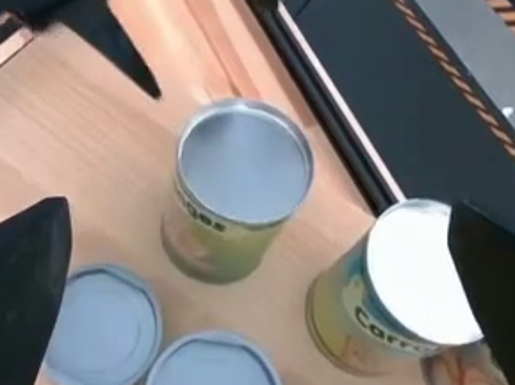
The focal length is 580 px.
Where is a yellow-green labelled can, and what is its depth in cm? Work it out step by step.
Pixel: (245, 159)
Edges: (176, 180), (300, 206)
Apparent span = √((300 - 176)² + (206 - 180)²) = 127 px
True span ≈ 6.0 cm
Distance = focal length × true span / apparent span = 580 × 6.0 / 127 = 27.4 cm
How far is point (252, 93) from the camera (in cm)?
60.6
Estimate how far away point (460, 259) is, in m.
0.104
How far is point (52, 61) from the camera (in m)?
0.410
